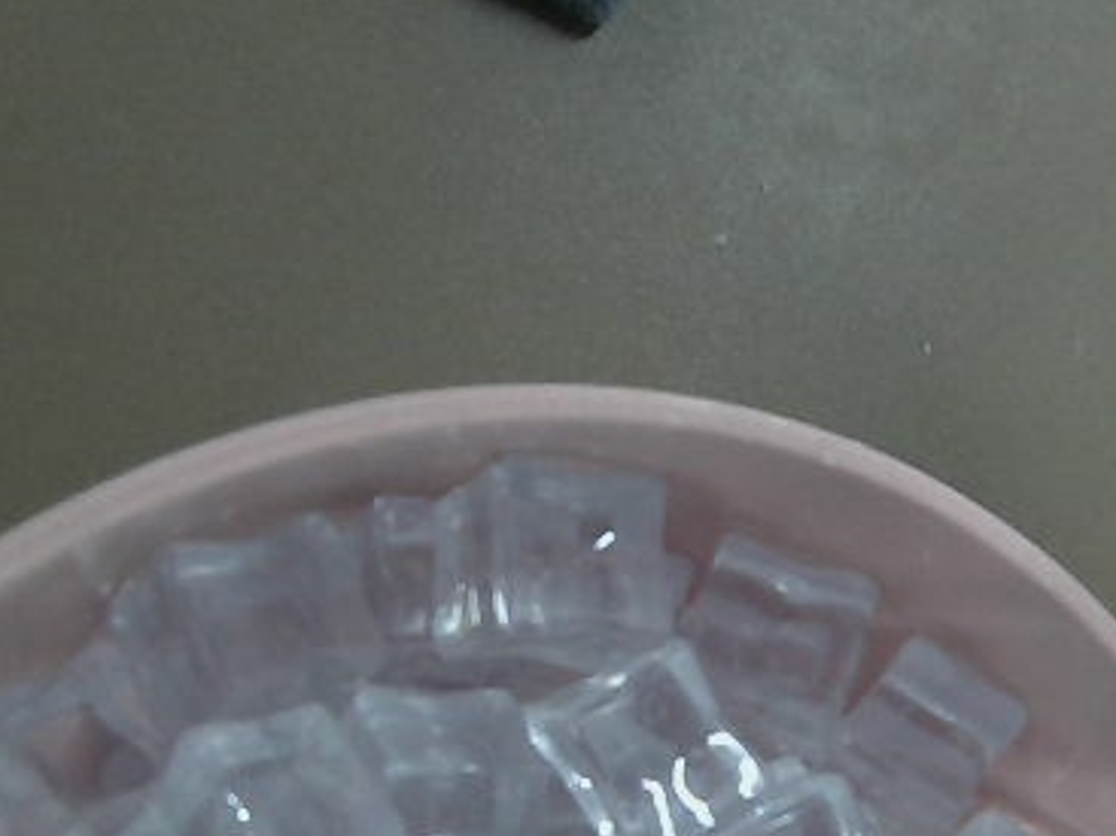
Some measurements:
**Not the length, the width: how wide is the ice at (935, 725) (cm)?**
About 2.3 centimeters.

**Estimate the true distance between the ice at (935, 725) and the pink bowl at (1111, 764). (Unit: cm)**
About 2.4 centimeters.

